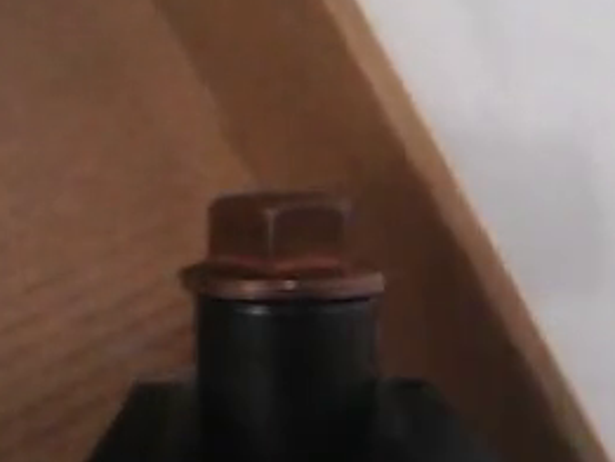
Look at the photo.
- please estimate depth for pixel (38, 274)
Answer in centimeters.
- 15.6 cm
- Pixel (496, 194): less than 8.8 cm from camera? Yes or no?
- no
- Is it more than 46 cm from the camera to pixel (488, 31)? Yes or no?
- no
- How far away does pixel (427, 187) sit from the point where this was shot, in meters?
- 0.135 m
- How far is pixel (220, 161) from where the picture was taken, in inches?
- 6.5 in
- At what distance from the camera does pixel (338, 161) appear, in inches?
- 5.8 in
